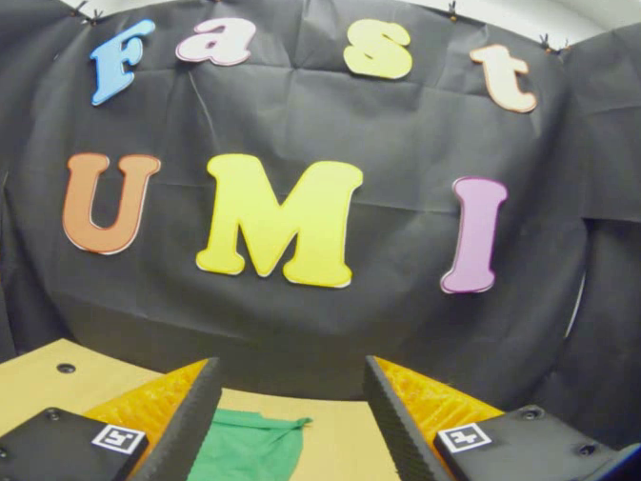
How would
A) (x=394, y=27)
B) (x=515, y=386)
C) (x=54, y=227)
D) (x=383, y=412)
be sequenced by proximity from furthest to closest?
(x=394, y=27) > (x=515, y=386) > (x=54, y=227) > (x=383, y=412)

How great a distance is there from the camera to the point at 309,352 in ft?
2.164

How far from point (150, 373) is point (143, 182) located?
1.849ft

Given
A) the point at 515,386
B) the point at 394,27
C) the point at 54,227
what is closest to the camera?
the point at 54,227

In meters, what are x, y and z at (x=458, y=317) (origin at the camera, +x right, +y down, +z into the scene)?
(0.337, 0.211, 0.668)

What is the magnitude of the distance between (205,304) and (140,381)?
0.303 meters

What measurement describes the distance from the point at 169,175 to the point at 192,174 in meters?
0.064

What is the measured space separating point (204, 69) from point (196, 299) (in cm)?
67.9

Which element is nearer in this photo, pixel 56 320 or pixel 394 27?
pixel 56 320

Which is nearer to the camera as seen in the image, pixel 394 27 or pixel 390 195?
pixel 390 195

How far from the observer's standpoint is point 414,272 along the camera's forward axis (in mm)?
663

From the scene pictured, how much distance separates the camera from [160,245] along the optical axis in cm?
64.5

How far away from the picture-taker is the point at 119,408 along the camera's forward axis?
75 mm

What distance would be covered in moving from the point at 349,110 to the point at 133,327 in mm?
820

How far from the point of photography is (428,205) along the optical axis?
681 mm

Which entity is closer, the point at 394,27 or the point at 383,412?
the point at 383,412

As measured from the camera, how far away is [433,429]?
0.249 feet

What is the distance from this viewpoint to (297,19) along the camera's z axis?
0.697 meters

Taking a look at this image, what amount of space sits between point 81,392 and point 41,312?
38.4cm

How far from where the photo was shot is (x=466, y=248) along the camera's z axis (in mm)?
669

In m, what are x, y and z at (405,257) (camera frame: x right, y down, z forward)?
(0.190, 0.044, 0.667)

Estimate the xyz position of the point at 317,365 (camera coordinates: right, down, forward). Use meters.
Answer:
(-0.001, 0.331, 0.664)

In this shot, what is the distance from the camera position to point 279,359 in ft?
2.163
